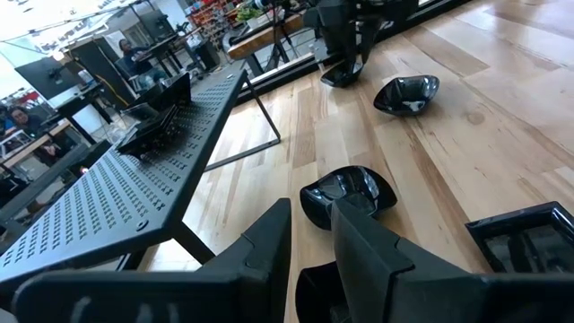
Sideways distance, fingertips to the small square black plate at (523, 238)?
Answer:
15.9 centimeters to the right
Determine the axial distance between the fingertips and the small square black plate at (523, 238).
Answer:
8.1 centimeters
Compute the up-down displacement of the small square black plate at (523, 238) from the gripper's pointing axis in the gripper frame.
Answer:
6.5 centimeters down
